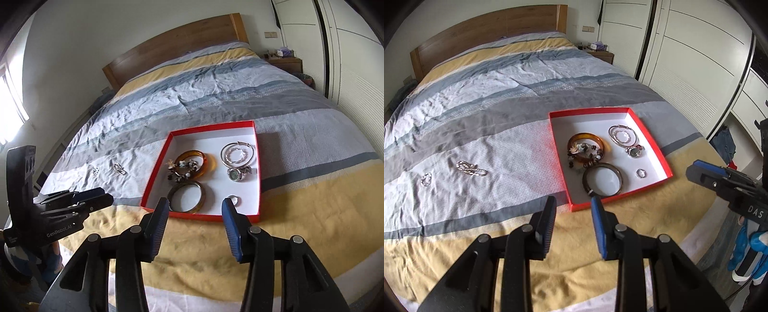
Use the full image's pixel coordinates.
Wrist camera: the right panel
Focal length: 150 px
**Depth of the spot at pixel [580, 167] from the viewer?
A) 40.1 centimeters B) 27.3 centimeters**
B

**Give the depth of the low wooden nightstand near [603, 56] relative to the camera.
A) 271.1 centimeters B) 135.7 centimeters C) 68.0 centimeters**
B

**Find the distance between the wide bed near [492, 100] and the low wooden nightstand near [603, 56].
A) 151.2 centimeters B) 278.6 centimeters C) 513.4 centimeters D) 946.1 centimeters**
A

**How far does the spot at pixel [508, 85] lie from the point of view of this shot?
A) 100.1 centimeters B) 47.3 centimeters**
B

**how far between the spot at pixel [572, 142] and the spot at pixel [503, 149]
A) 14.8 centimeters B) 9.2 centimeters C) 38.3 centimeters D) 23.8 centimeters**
A

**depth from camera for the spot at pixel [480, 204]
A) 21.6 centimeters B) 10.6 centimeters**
A

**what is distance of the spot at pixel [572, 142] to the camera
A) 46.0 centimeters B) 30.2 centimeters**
B

